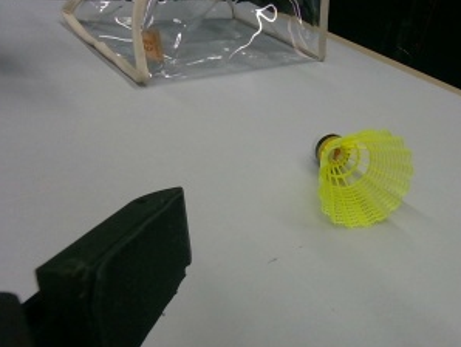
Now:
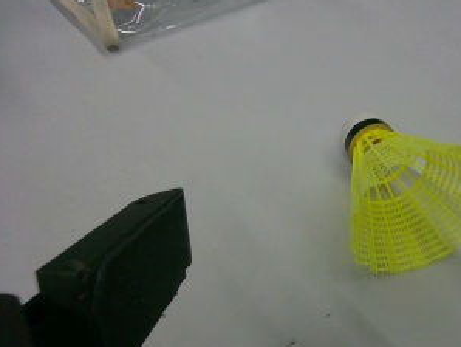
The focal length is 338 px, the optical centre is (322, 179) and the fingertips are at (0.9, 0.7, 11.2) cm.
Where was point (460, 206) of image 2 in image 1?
[390, 186]
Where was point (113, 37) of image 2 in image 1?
[145, 76]
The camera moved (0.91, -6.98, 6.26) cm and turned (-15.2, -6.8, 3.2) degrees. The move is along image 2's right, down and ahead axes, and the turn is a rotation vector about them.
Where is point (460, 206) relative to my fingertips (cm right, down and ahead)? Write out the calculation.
In image 1: (390, 186)
Lens distortion: small
Without the rotation = (390, 186) rotated by (15.2, 6.8, -3.2) degrees = (434, 88)
Shift in y = 88 - 206 = -118 px
Pixels from centre = 88 - 179 = -91 px
Depth = (focal length · move down - pixels from centre · move ahead) / shift = (338 · (-6.98) - (-91) · 6.26) / (-118) = (-2359.24 - (-569.66)) / (-118) = -1789.58 / (-118) = 15.2 cm
Right of the camera = (x - centre x) · depth / focal length = (460 - 322) · 15.2 / 338 = 6.2 cm
Down from the camera = (y - centre y) · depth / focal length = (206 - 179) · 15.2 / 338 = 1.2 cm
From the fingertips = (right, down, depth) - fingertips = (6.2, 1.2, 15.2) - (0.9, 0.7, 11.2) = (5.3, 0.5, 4.0) cm
Would closing now pinch that exact spot? no
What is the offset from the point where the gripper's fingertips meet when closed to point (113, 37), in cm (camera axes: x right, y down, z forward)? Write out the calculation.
In image 1: (145, 76)
Lens distortion: small
Without the rotation = (145, 76) rotated by (15.2, 6.8, -3.2) degrees = (168, -13)
Shift in x = 168 - 113 = 55 px
Pixels from centre = 168 - 322 = -154 px
Depth = (focal length · move right - pixels from centre · move ahead) / shift = (338 · 0.91 - (-154) · 6.26) / 55 = (307.58 - (-964.04)) / 55 = 1271.62 / 55 = 23.1 cm
Right of the camera ≈ -14.5 cm
Down from the camera ≈ -9.8 cm
From the fingertips = (right, down, depth) - fingertips = (-14.5, -9.8, 23.1) - (0.9, 0.7, 11.2) = (-15.4, -10.5, 11.9) cm
Would closing now pinch that exact spot? no
